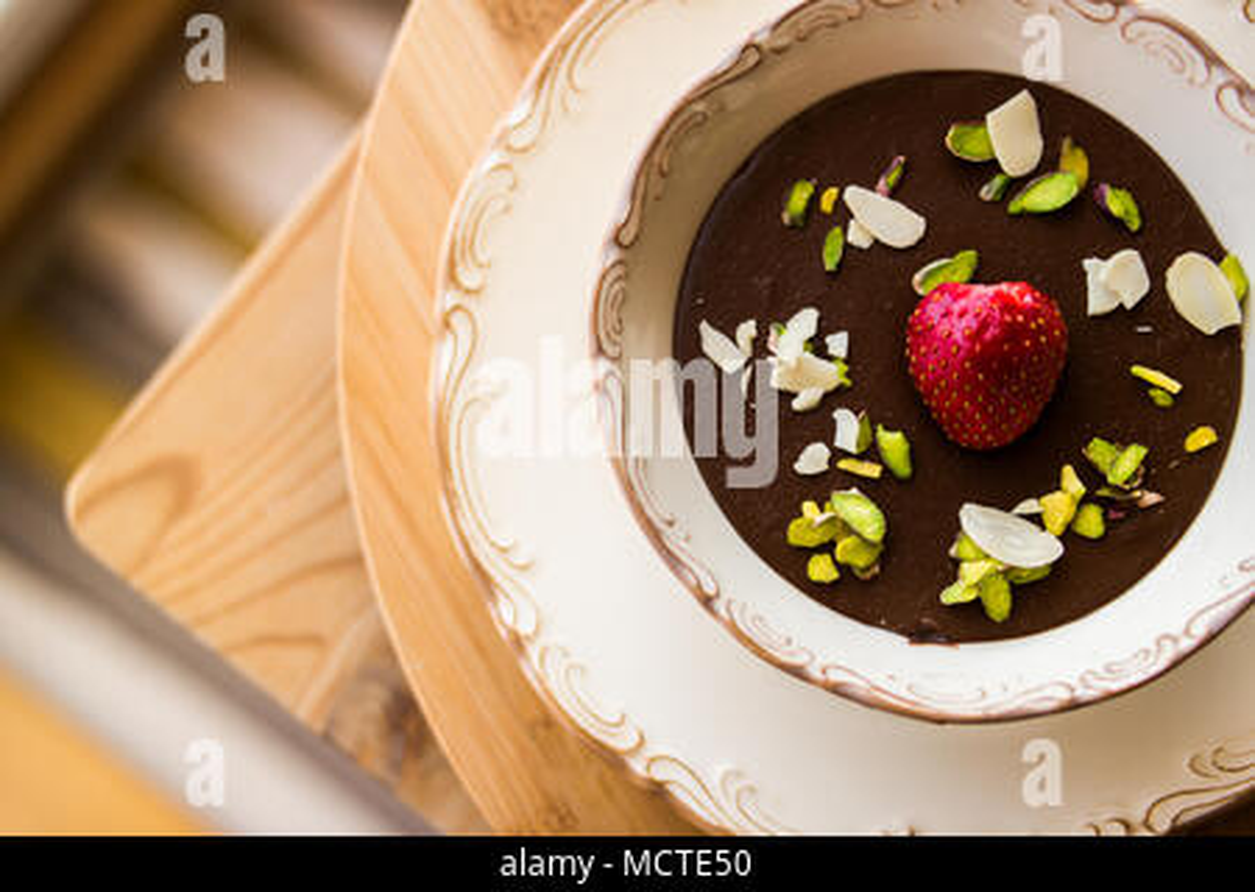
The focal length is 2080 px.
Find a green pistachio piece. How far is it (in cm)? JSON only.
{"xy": [1044, 193], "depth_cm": 36.2}
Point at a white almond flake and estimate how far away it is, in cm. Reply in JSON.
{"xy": [1008, 536], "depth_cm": 36.1}
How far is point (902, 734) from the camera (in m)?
0.366
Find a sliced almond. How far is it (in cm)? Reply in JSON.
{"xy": [885, 218], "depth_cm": 36.3}
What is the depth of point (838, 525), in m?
0.366
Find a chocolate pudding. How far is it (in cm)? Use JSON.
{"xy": [882, 374], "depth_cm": 36.7}
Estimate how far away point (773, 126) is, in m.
0.368
